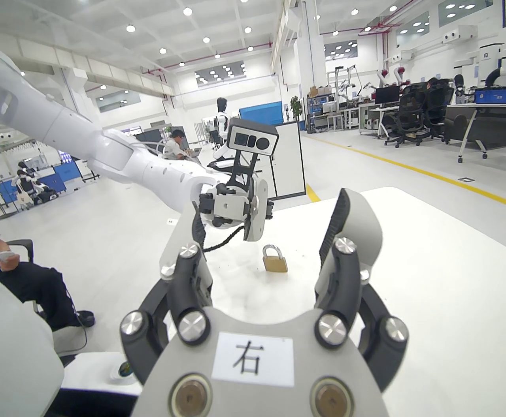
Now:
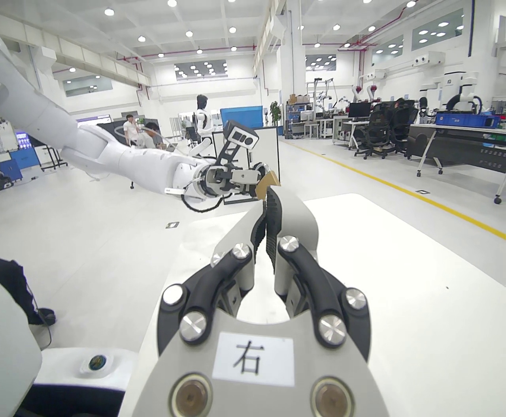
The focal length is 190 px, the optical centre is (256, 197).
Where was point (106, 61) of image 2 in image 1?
[132, 76]
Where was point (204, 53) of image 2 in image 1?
[222, 57]
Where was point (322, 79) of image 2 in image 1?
[344, 68]
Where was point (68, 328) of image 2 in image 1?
[105, 330]
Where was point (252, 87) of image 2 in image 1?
[271, 84]
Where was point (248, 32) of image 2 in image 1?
[263, 29]
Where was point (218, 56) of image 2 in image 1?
[236, 58]
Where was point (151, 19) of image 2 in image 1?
[168, 31]
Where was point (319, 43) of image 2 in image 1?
[338, 31]
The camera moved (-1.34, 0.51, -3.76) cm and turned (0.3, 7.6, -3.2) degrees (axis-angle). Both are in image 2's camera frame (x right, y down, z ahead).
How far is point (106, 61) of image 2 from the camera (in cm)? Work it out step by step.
Same point in image 1: (132, 76)
Lens distortion: too large to triangulate
Depth by eye ≈ 505.6 cm
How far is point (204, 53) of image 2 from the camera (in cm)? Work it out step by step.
Same point in image 1: (222, 57)
Lens distortion: too large to triangulate
Depth by eye ≈ 583.3 cm
